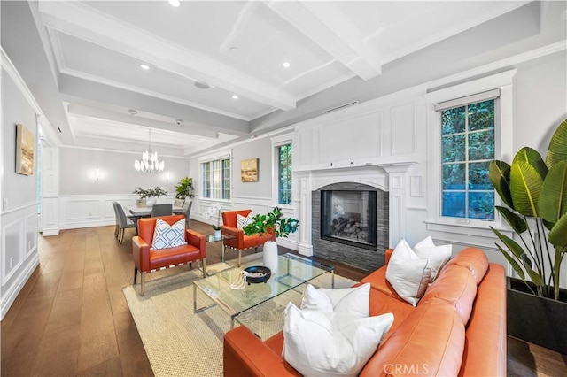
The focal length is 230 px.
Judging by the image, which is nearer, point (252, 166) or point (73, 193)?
point (252, 166)

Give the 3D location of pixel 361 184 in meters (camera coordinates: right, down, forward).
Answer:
(1.19, -0.06, 3.48)

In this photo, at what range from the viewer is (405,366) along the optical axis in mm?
637

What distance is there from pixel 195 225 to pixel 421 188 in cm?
650

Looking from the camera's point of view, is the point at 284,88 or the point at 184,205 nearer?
the point at 284,88

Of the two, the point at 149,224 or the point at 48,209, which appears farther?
the point at 48,209

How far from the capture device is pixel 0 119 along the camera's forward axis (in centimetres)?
216

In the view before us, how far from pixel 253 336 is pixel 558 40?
3413mm

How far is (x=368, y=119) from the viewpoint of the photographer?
3.34 m

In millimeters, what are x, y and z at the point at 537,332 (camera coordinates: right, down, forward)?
(2008, 1139, 1787)

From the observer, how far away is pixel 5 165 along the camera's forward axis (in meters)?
2.37

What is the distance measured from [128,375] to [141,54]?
9.29ft

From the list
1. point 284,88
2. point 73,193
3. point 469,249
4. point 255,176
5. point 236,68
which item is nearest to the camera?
point 469,249

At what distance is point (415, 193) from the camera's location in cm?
290

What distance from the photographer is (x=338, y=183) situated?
3762 mm

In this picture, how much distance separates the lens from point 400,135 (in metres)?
3.02

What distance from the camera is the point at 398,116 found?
3043mm

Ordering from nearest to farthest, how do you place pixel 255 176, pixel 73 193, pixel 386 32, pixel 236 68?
pixel 386 32
pixel 236 68
pixel 255 176
pixel 73 193

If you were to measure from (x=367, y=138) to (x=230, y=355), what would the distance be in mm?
3131

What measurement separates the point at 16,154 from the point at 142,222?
5.06ft

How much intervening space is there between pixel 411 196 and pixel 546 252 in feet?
4.15

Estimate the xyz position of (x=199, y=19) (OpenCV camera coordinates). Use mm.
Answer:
(-778, -1569, 2100)

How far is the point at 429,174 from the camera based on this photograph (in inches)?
109
